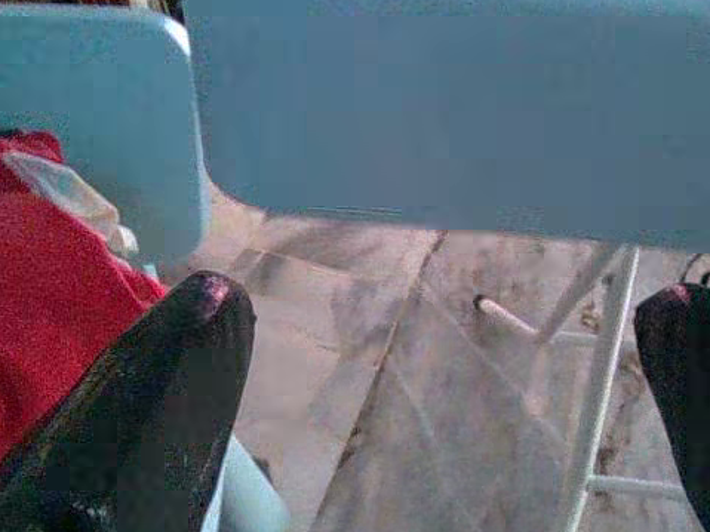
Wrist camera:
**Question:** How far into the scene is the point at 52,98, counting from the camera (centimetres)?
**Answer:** 40.6 cm.

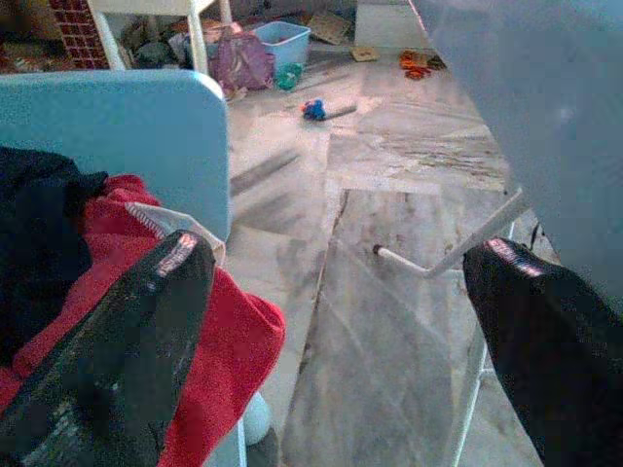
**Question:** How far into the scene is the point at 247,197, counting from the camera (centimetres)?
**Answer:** 120.6 cm.

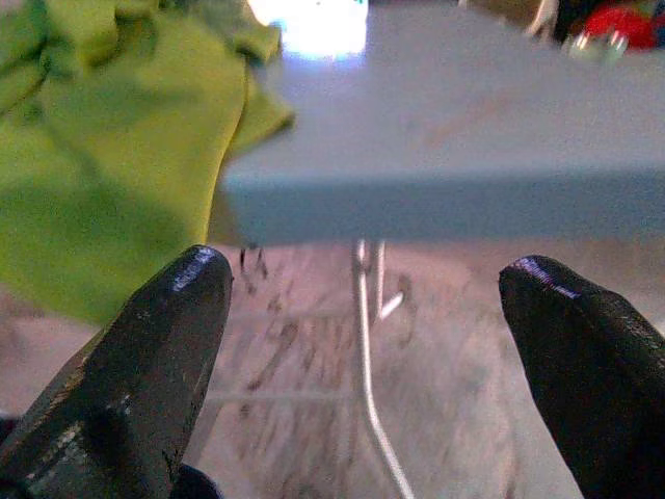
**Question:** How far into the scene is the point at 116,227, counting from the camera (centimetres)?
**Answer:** 18.8 cm.

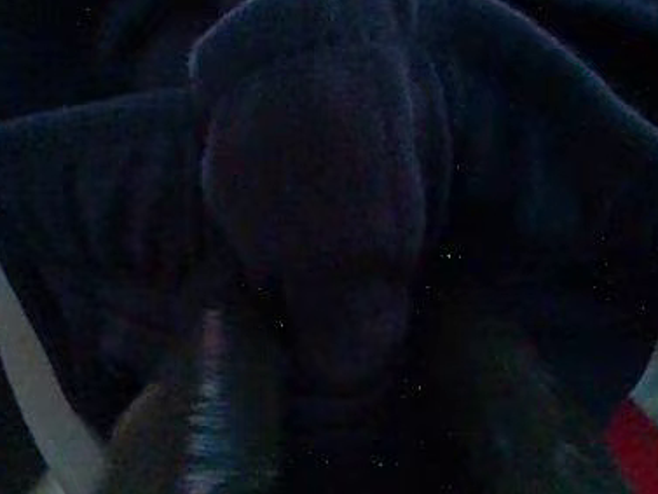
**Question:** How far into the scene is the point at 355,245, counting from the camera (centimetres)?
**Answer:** 7.2 cm.

